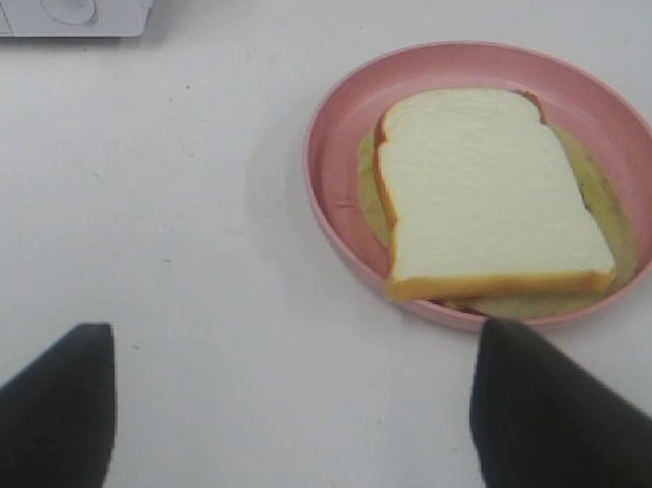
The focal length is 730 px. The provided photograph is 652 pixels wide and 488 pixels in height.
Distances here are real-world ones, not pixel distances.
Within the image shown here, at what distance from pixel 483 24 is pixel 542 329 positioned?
25.8 centimetres

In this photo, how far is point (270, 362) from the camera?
0.38m

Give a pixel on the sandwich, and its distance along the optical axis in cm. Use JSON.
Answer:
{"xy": [489, 194], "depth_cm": 38.2}

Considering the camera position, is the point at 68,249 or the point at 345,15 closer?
the point at 68,249

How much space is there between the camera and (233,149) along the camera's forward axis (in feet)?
1.54

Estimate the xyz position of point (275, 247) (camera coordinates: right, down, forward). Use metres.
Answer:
(-0.029, 0.002, 0.425)

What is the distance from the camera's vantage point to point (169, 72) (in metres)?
0.51

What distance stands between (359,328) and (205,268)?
9.3 cm

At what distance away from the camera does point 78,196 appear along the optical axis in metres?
0.44

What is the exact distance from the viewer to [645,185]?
43.0 cm

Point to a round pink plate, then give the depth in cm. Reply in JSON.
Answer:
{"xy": [331, 153], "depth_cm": 44.8}

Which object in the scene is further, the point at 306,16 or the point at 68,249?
the point at 306,16

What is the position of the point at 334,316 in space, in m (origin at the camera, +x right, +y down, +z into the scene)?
(0.005, 0.039, 0.399)

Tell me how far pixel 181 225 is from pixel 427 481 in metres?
0.20

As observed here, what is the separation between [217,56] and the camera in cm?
52.0

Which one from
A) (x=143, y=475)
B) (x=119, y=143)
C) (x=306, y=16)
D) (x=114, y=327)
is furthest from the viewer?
(x=306, y=16)

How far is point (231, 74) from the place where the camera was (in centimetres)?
50.9

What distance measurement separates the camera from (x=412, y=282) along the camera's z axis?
35.5 centimetres

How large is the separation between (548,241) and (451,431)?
0.10m
